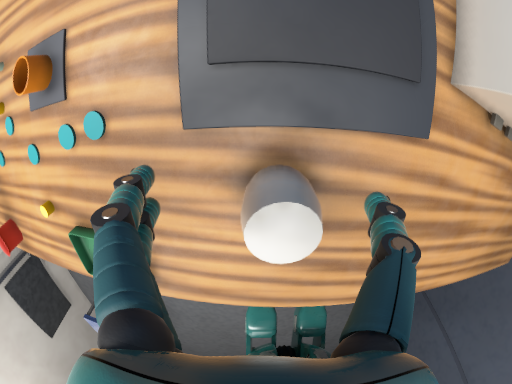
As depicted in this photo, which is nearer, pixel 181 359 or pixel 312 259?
pixel 181 359

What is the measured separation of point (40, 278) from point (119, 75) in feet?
7.667

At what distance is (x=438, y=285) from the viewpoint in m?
0.339

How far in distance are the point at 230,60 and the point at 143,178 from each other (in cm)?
12.3

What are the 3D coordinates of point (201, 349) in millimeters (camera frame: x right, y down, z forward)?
(-687, 1984, 2164)

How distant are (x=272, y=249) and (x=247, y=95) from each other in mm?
135

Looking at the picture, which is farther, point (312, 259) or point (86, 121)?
point (312, 259)

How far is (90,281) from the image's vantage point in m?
1.654

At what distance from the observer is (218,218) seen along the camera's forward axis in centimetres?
25.9

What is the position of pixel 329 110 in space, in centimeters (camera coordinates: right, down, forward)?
(6.8, -7.6, 18.3)

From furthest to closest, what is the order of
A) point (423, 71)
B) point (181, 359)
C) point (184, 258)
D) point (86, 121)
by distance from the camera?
point (184, 258) > point (86, 121) > point (423, 71) > point (181, 359)

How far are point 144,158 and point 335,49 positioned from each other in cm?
22.8

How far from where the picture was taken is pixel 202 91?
179 mm

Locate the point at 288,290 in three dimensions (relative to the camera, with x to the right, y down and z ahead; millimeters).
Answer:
(52, 159, 321)

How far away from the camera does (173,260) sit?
298 mm

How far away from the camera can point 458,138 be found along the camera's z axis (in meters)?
0.195

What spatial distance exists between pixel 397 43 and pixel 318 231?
19.4 cm

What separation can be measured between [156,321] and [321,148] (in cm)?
21.2

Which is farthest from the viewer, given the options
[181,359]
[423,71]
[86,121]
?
[86,121]

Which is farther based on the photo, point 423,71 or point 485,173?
point 485,173

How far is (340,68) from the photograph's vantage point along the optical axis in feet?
0.538

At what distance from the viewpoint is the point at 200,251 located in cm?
28.6

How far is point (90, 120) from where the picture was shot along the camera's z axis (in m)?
0.197
